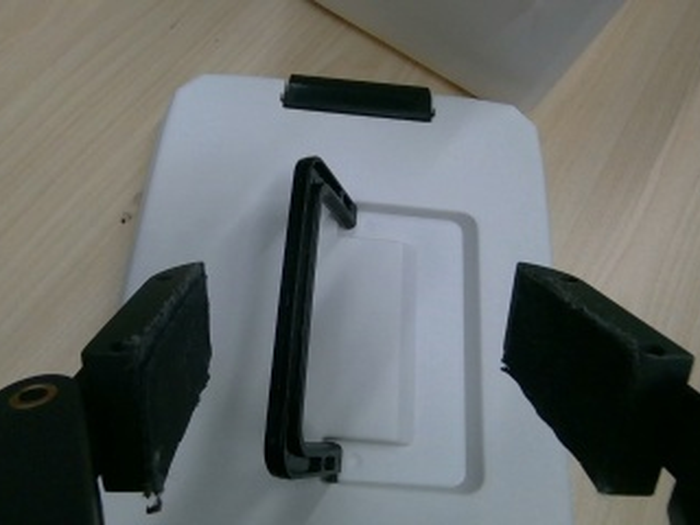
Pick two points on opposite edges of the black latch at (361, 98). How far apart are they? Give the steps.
Physical span: about 6.8 cm
Edges: (286, 91), (432, 105)
Apparent span = sqrt((432 - 286)^2 + (105 - 91)^2) = 147 px
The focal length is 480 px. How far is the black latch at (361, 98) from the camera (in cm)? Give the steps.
Depth = focal length * physical span / apparent span = 480 * 6.8 / 147 = 22.2 cm
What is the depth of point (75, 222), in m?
0.224
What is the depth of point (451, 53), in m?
0.238
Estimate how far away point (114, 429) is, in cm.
7.0
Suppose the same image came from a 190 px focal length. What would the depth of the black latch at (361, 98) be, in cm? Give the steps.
Depth = focal length * physical span / apparent span = 190 * 6.8 / 147 = 8.8 cm
